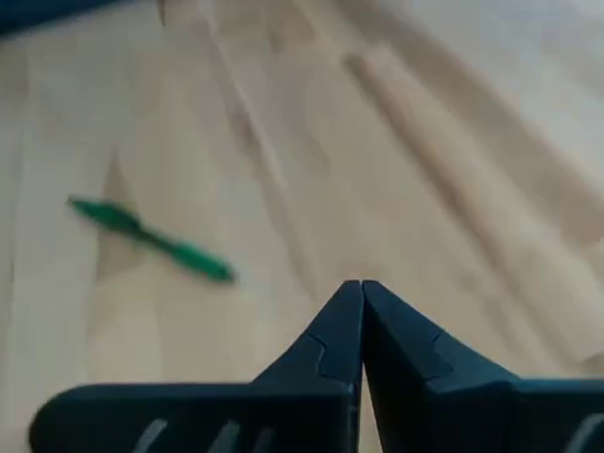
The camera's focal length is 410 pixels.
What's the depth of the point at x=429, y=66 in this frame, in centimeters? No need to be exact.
32 cm
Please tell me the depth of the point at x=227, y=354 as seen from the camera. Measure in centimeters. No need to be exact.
22 cm
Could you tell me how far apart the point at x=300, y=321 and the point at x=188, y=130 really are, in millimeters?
183 mm
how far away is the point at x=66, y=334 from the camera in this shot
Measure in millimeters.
238 mm
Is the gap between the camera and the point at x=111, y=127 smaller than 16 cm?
No
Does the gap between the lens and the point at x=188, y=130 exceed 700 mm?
No
